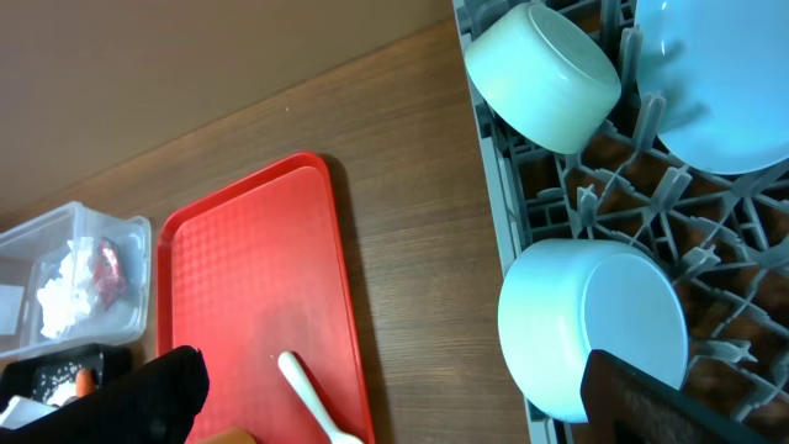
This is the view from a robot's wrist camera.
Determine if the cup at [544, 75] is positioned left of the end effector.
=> No.
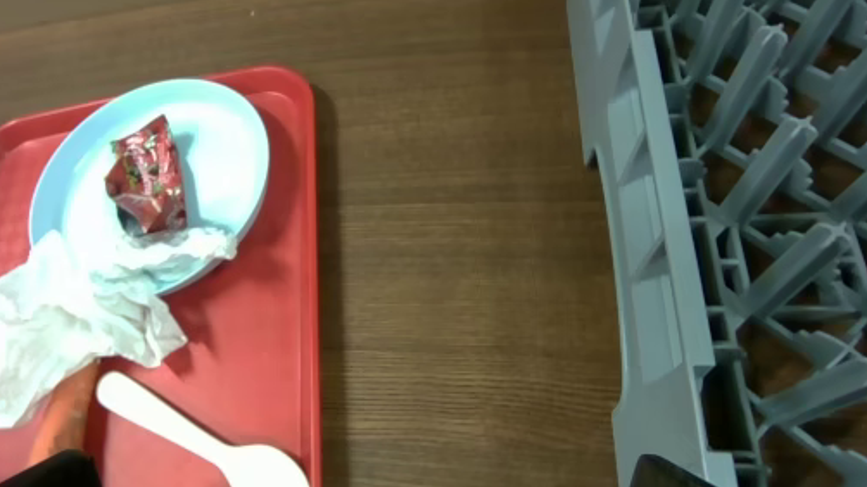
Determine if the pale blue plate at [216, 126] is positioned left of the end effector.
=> Yes.
